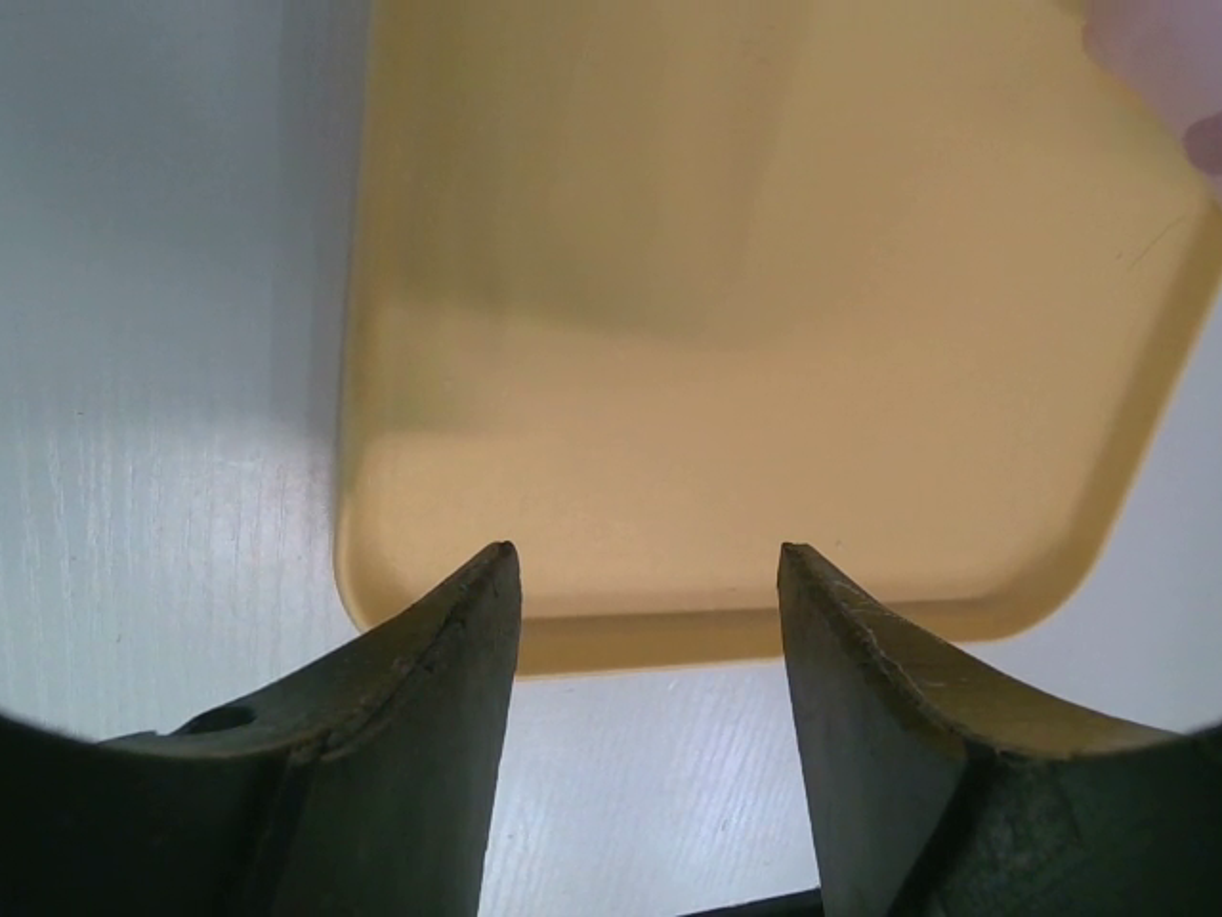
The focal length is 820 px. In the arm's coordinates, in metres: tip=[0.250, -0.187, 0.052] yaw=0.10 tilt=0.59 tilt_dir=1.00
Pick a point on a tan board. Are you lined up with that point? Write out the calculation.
Tan board: at (797, 249)
Where the gripper would land: (574, 462)
Gap right in the picture ≈ 0.054 m
Gap up in the picture ≈ 0.044 m
Picture right, in the arm's axes = (cos(yaw), sin(yaw)) = (cos(0.10), sin(0.10)) = (0.995, 0.100)
Picture up, in the arm's axes = (-sin(yaw), cos(yaw)) = (-0.100, 0.995)
Move = gap right × picture right + gap up × picture up = 0.054 × (0.995, 0.100) + 0.044 × (-0.100, 0.995) = (0.049, 0.049) m
New position = tip + move = (0.250, -0.187) + (0.049, 0.049) = (0.299, -0.138) m
Distance to move = √(0.049² + 0.049²) = 0.069 m
Lined up (within 0.02 m)? 0.069 ≥ 0.02, so no
